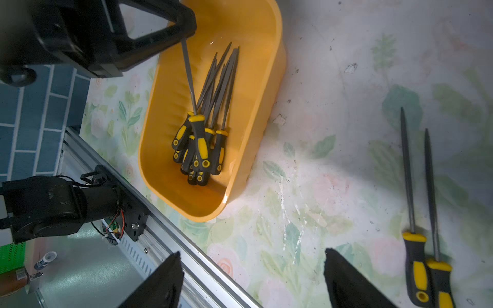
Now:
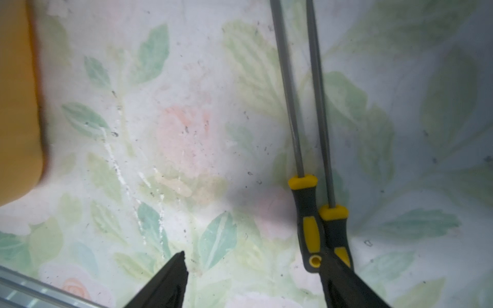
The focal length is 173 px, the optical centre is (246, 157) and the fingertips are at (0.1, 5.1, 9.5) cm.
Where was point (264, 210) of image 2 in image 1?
[378, 250]
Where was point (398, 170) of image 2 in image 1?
out of view
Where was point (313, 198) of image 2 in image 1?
[422, 250]
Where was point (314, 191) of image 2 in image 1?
[423, 245]
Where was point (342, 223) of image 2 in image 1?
[446, 275]
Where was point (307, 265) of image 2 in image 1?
[414, 298]
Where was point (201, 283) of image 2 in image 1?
[316, 291]
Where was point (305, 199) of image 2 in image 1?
[416, 249]
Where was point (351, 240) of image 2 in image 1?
[454, 293]
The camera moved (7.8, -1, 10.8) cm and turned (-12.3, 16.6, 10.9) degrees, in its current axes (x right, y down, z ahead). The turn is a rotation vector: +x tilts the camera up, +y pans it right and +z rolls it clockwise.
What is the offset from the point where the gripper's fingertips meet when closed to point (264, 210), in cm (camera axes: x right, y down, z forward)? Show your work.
Match in image 1: (378, 250)
Lens distortion: small
Without the rotation = (378, 250) rotated by (12.3, -16.6, -10.9) degrees = (314, 180)
Shift in x = 314 - 264 = 50 px
Pixels from centre = 314 - 246 = 68 px
Depth = (focal length * move right - pixels from centre * move ahead) / shift = (173 * 7.8 - 68 * 10.8) / 50 = (1349.4 - 734.4) / 50 = 615 / 50 = 12.3 cm
Right of the camera ~ 1.3 cm
Down from the camera ~ 3.5 cm
From the fingertips = (right, down, depth) - fingertips = (1.3, 3.5, 12.3) - (0.1, 5.1, 9.5) = (1.2, -1.6, 2.8) cm
Would the fingertips close on that exact spot? no
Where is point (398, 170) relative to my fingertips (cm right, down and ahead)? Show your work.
Match in image 1: out of view, so can't triangulate
Depth by eye ~ 10.4 cm
Right of the camera = (x - centre x) * depth / focal length = (398 - 246) * 10.4 / 173 = 9.1 cm
Down from the camera = (y - centre y) * depth / focal length = (170 - 157) * 10.4 / 173 = 0.8 cm
From the fingertips = (right, down, depth) - fingertips = (9.1, 0.8, 10.4) - (0.1, 5.1, 9.5) = (9.0, -4.3, 0.9) cm
Would the fingertips close on that exact spot? no
